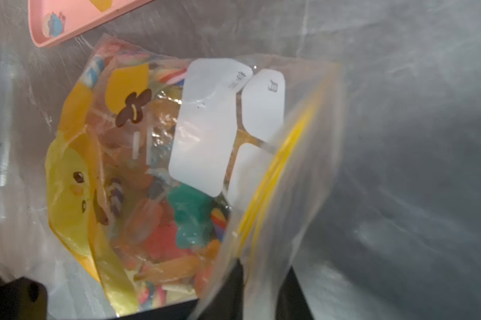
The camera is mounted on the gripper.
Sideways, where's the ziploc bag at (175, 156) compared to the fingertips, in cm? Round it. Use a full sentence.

The side offset from the fingertips to the ziploc bag at (175, 156) works out to 4 cm to the left.

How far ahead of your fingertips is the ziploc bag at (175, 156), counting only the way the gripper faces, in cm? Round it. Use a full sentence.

Depth-wise, along the approach, the ziploc bag at (175, 156) lies in front of the fingers by 4 cm.

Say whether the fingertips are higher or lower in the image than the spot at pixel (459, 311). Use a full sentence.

The fingertips are higher in the image.

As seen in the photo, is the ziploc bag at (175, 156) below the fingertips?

No.

